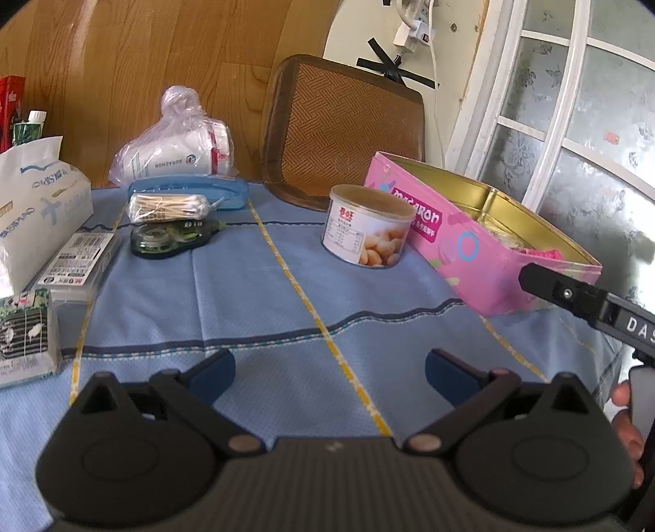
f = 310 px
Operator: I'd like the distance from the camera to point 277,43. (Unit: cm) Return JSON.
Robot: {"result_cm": 39.6}
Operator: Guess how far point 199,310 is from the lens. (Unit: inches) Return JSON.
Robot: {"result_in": 7.3}
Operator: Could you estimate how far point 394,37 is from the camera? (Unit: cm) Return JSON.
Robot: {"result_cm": 47.4}
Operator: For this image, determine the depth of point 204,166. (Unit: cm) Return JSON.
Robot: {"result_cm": 37.3}
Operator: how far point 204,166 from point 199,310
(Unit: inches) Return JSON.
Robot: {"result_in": 10.7}
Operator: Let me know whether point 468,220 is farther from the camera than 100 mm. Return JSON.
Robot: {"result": true}
